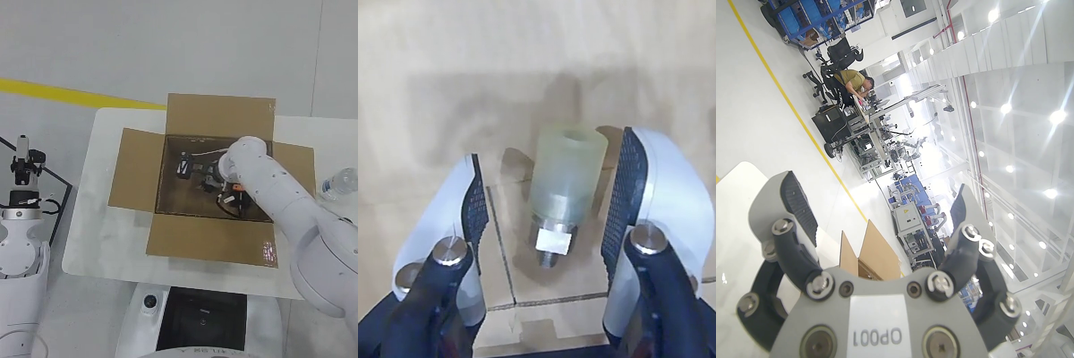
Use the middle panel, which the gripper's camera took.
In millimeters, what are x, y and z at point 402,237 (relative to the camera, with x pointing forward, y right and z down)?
(173, -61, 28)

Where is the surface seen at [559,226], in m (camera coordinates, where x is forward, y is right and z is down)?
(0.143, 0.009, 0.019)

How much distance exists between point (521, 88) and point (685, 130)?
7.3cm

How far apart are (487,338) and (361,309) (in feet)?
0.21

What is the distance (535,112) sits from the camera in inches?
5.94

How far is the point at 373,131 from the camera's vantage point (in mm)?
154

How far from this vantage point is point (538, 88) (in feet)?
0.48

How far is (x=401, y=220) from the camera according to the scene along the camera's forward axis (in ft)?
0.56

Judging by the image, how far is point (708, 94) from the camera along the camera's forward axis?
0.497ft

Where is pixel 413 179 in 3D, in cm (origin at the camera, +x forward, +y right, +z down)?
(16.2, -5.3, 0.2)

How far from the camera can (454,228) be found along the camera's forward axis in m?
0.10

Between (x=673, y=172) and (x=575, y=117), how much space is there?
66 mm

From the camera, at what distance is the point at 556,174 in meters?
0.14

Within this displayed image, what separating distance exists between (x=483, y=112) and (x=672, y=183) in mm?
85

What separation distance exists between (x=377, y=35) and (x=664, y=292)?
134mm

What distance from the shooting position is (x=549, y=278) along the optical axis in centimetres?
18.4

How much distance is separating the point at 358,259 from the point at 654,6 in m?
0.17

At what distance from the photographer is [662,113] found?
0.15 meters
